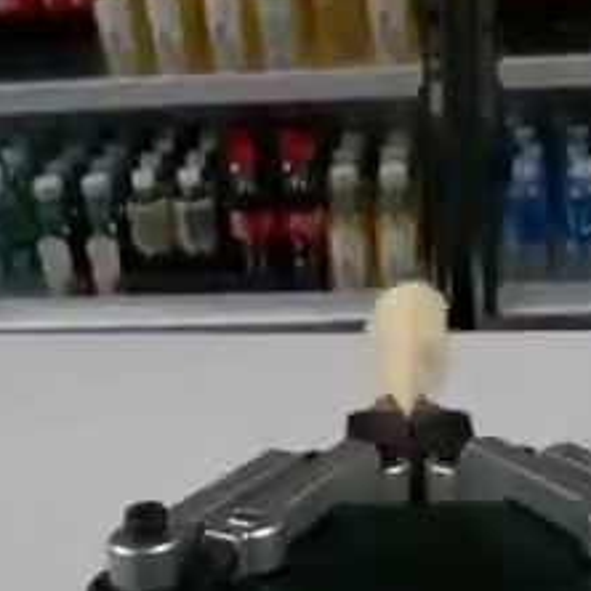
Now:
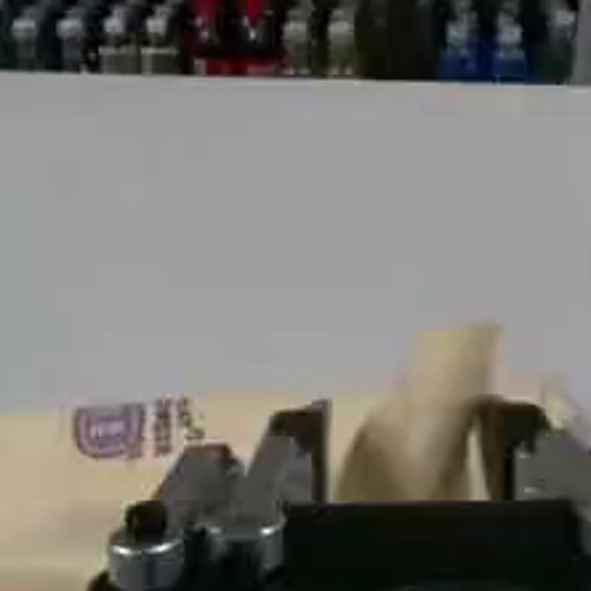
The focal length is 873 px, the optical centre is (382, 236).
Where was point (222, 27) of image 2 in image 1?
[260, 176]
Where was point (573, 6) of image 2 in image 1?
out of view
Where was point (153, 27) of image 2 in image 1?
[185, 179]
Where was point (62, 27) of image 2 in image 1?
[87, 184]
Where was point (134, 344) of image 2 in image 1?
out of view
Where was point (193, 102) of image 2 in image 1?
[234, 387]
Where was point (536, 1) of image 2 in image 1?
out of view
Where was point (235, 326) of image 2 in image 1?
out of view
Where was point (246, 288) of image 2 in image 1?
out of view
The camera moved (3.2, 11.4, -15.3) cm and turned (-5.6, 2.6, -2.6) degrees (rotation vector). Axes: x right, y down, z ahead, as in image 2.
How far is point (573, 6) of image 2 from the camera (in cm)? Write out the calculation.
Same point in image 1: out of view, so can't triangulate
Depth ≈ 137.3 cm
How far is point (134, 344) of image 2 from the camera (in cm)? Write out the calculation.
Same point in image 1: out of view, so can't triangulate
Depth ≈ 36.2 cm
